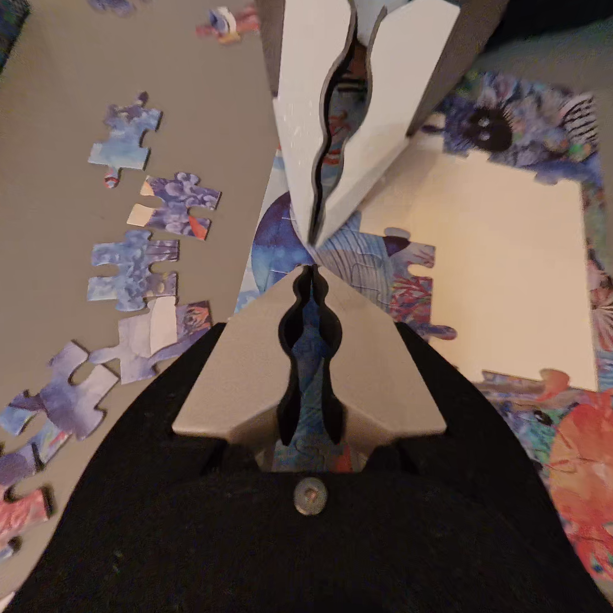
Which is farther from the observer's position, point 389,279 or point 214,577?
point 389,279

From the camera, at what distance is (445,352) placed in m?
0.154

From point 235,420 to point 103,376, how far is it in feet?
0.389

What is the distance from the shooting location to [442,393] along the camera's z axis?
7.2 centimetres

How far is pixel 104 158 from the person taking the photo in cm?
18.1

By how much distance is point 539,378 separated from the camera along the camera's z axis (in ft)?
0.495

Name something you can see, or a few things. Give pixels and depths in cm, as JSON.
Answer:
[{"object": "table", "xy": [48, 107], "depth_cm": 19.0}]

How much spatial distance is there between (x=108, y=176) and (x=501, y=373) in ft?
0.839

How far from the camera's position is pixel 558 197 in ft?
0.587

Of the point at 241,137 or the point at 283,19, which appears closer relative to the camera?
the point at 283,19

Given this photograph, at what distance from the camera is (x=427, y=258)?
16.7 cm

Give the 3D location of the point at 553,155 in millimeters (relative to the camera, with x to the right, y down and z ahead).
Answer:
(170, -103, 187)

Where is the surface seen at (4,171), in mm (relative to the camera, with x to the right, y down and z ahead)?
(-181, -82, 178)

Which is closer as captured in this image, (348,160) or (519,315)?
(348,160)

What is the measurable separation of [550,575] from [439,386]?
0.124 feet

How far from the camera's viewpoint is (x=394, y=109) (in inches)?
4.36

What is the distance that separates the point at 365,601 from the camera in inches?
1.57

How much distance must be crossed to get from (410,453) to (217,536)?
0.039 meters
